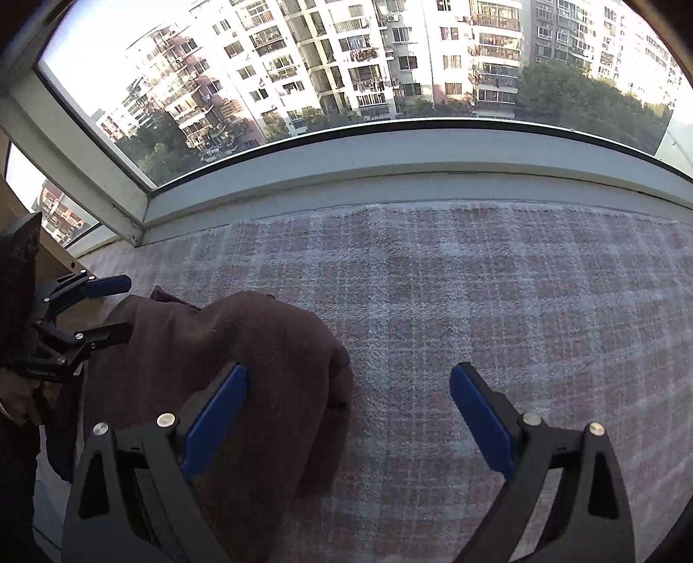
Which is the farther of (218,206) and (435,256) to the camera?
(218,206)

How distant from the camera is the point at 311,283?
7.03 inches

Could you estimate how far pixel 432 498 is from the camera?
0.107m

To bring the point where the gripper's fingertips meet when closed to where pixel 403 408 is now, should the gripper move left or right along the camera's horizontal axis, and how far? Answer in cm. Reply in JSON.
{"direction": "right", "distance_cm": 3.0}

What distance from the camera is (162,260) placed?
0.792 feet

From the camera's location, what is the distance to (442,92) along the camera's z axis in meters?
0.157

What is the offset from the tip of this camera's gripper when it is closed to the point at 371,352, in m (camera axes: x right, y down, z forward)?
(0.013, 0.001, 0.021)

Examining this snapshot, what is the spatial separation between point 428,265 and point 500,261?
49mm

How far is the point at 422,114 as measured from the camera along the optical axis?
0.180m

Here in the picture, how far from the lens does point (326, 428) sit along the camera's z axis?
0.125 meters

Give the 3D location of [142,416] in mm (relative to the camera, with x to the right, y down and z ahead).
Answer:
(-131, 82, 117)

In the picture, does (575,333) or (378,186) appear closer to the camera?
(575,333)

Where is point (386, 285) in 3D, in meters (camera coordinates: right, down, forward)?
(0.024, -0.001, 0.165)

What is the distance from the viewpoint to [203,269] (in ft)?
0.703

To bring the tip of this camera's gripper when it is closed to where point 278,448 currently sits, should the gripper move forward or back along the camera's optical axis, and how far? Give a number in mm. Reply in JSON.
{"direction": "back", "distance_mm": 28}

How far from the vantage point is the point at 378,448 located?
127 millimetres

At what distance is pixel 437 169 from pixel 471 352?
135mm

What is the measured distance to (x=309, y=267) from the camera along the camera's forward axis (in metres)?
0.184

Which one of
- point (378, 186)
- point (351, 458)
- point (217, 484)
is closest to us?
point (217, 484)

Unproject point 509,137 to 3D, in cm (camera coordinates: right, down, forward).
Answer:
(13.2, -12.3, 16.3)

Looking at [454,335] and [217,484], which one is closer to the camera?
[217,484]

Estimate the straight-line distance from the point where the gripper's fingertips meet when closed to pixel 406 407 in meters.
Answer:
0.043

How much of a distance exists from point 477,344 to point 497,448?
0.260ft

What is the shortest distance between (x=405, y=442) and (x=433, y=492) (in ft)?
0.119

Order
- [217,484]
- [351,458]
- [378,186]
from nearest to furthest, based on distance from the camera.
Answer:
[217,484] → [351,458] → [378,186]

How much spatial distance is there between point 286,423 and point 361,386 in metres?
0.053

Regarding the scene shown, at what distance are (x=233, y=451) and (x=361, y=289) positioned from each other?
11.9cm
